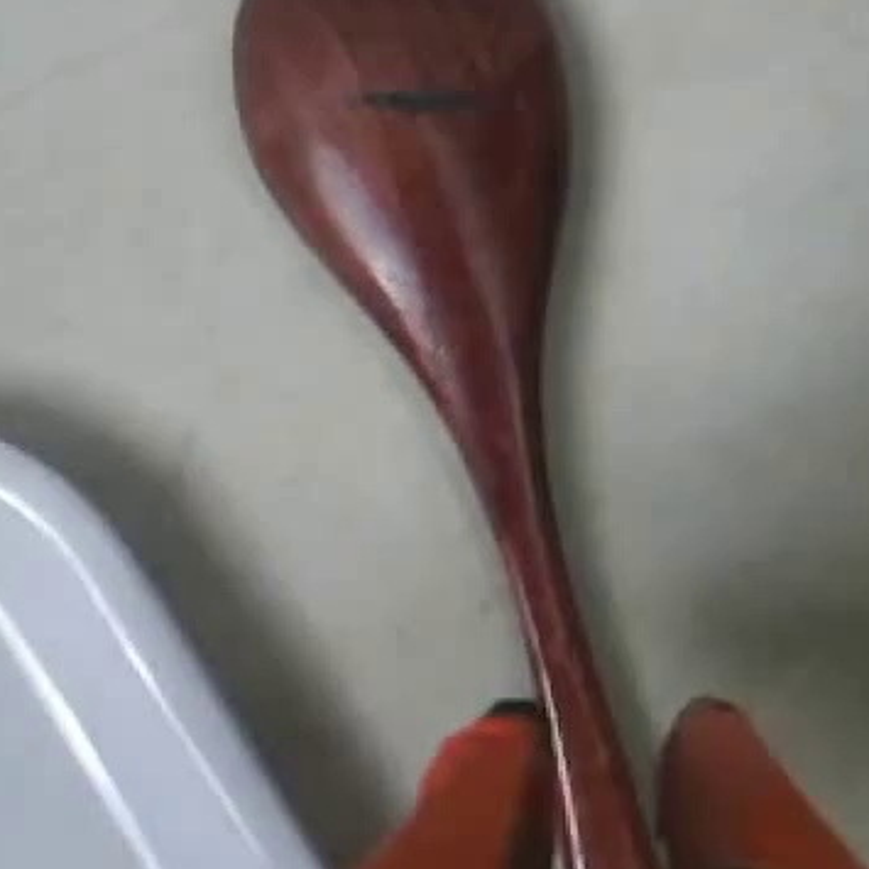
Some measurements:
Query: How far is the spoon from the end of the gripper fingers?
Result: 8.1 cm.
